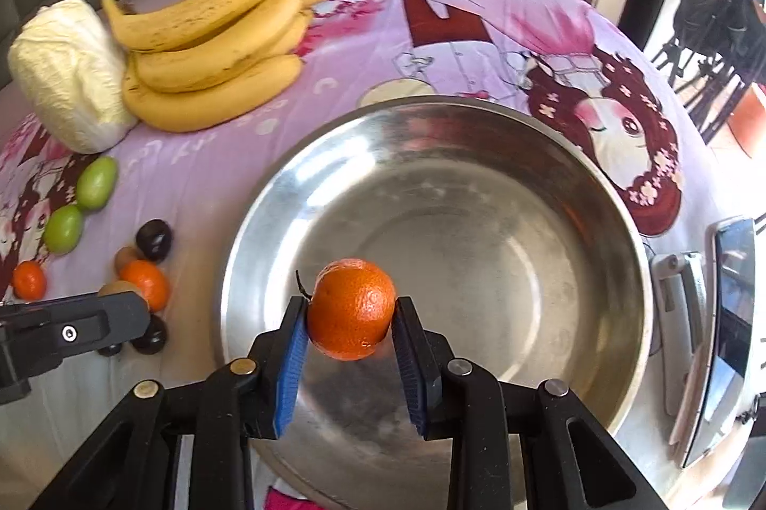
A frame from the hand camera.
Please compute the straight-line distance between the steel bowl at (x=513, y=246) and the orange at (x=351, y=308). Answer in a sentence.

I get 12.3cm.

How wide is the orange at (x=351, y=308) from the gripper's point of view? Answer in a sentence.

I'd estimate 2.8cm.

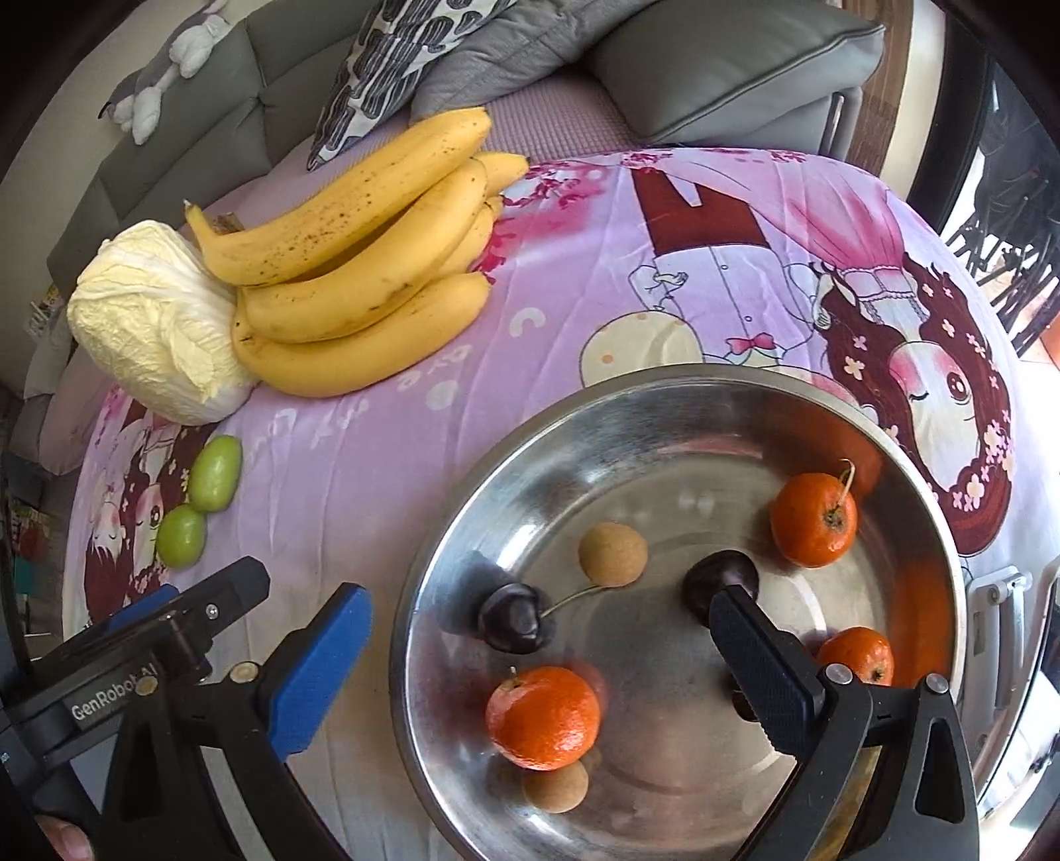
Please compute the straight-line distance between the dark plum at (x=723, y=569) and the small smooth oval green fruit at (x=218, y=464). Answer in a sentence.

I get 29.3cm.

How wide is the brown fruit at (x=613, y=551) from the gripper's point of view? Answer in a sentence.

I'd estimate 2.6cm.

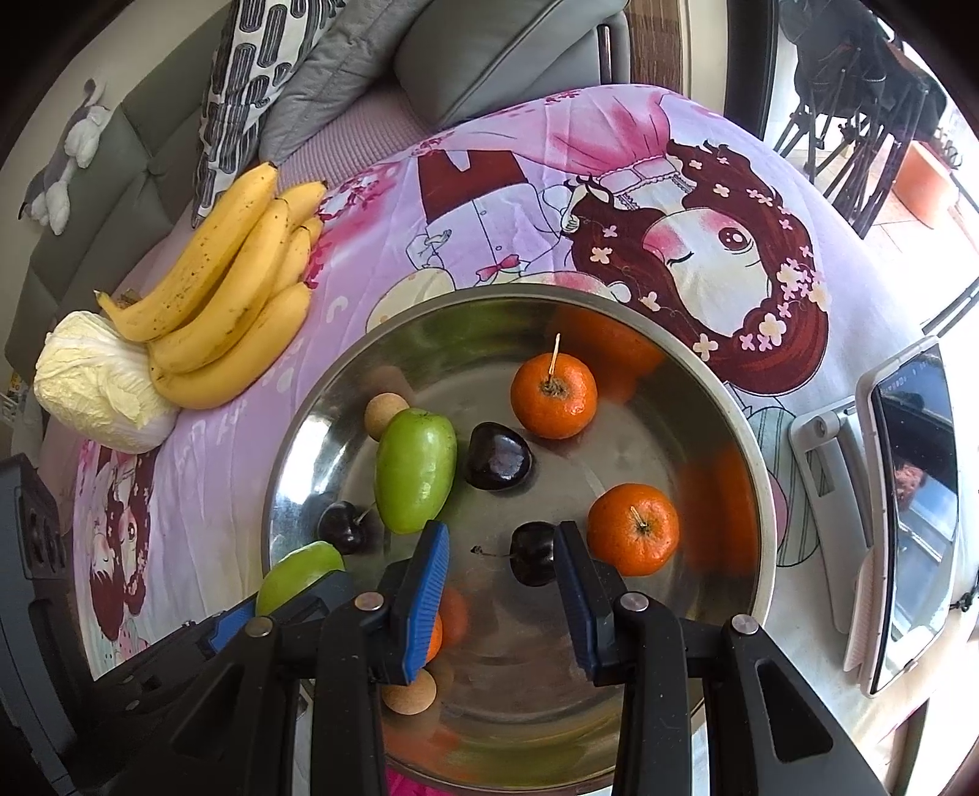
Please compute the straight-line distance between the pink cartoon-print cloth at (x=630, y=195) and the tangerine at (x=634, y=523). Answer in a sentence.

I get 20.6cm.

